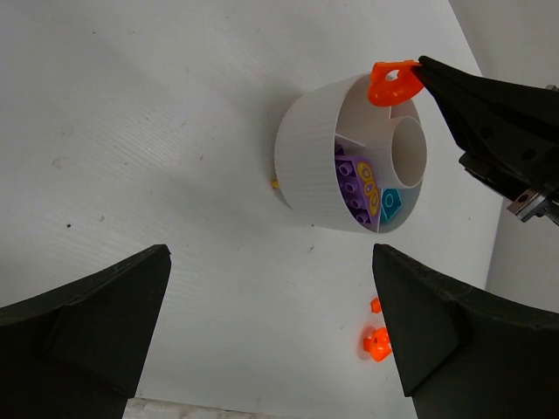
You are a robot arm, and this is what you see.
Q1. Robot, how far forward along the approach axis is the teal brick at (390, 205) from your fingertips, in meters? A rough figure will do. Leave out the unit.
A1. 0.14

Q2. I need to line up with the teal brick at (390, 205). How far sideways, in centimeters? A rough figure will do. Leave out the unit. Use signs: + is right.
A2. 12

